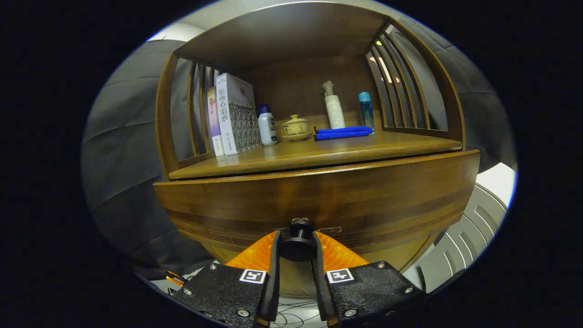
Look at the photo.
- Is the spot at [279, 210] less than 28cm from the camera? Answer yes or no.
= Yes.
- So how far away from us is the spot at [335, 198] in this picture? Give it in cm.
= 15
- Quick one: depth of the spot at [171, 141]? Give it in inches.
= 9
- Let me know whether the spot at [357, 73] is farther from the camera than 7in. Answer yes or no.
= Yes.
